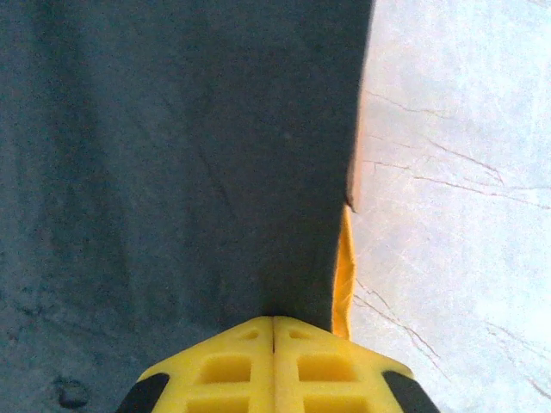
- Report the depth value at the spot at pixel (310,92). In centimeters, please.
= 9.5
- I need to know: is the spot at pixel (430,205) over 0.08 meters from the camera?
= Yes
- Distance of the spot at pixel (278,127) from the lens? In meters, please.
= 0.093
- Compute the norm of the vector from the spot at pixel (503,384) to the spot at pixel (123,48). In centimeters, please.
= 16.2
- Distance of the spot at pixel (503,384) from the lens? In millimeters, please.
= 119
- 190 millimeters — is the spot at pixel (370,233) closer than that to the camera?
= Yes
